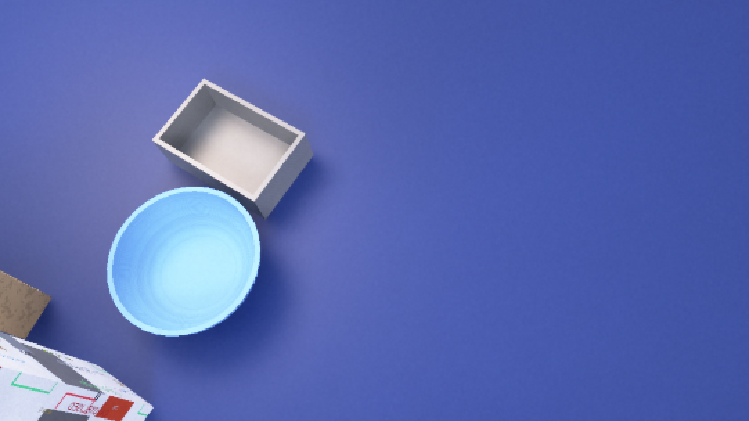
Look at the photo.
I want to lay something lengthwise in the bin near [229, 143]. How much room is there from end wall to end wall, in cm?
7.4
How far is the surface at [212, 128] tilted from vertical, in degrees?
90
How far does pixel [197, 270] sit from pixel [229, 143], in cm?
8.7
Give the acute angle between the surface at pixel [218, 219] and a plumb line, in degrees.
42
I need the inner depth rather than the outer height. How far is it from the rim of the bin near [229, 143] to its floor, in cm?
2.3
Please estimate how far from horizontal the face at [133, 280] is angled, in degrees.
55
